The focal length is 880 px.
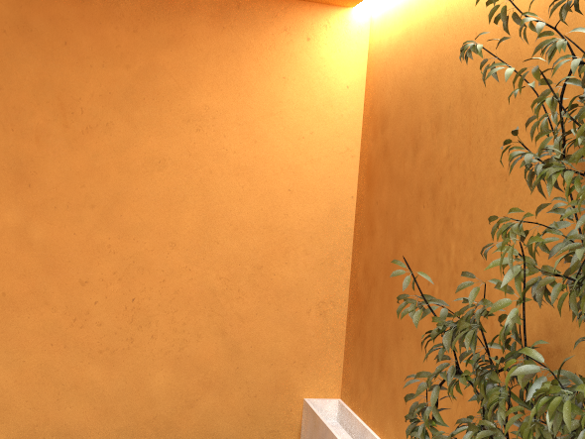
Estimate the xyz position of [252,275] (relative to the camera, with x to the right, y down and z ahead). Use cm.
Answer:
(-26, 36, 573)

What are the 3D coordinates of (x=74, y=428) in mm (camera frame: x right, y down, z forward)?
(-1334, 1286, 5563)

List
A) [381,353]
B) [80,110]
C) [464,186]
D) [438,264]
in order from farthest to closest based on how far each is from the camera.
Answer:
[80,110], [381,353], [438,264], [464,186]

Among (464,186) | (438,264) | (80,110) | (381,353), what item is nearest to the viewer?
(464,186)

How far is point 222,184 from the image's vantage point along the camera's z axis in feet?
18.6

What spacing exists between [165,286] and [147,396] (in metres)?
0.70

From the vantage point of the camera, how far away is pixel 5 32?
17.6 ft

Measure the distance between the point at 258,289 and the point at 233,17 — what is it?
1760mm

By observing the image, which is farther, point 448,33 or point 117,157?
point 117,157

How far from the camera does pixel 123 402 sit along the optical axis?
5613 mm

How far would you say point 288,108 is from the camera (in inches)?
225

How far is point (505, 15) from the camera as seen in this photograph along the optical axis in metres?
2.94

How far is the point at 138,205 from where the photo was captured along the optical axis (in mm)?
5570

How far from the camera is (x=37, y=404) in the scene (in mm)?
5513

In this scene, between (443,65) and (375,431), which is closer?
(443,65)

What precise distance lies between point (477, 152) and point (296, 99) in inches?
81.2

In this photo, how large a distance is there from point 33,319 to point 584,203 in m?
3.98

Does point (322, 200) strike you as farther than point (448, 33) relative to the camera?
Yes

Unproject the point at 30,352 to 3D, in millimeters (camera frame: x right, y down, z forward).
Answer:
(-1586, 804, 5492)

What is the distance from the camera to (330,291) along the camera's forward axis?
5838mm

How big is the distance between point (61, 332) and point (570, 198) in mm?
3522

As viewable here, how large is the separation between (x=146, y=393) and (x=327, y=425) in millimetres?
1212

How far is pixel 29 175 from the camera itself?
5.44 metres
